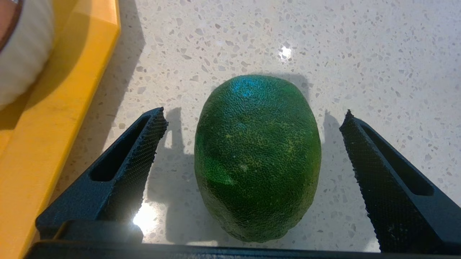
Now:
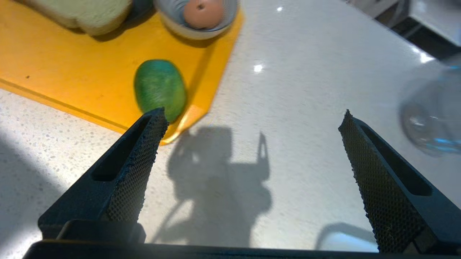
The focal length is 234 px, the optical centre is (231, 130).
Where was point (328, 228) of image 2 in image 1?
out of view
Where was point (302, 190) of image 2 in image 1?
out of view
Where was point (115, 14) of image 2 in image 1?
out of view
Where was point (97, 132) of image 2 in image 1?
out of view
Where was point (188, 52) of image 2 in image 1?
out of view
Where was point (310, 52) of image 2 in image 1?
[332, 79]
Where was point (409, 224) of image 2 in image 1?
on the gripper
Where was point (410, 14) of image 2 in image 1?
out of view
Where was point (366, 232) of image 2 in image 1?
out of view
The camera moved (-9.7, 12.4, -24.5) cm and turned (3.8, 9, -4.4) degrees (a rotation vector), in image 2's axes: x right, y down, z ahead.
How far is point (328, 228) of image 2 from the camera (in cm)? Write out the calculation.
In image 1: out of view, so can't triangulate
Depth by eye ≈ 37.6 cm
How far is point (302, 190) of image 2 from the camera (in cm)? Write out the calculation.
In image 1: out of view, so can't triangulate
Depth by eye ≈ 37.4 cm
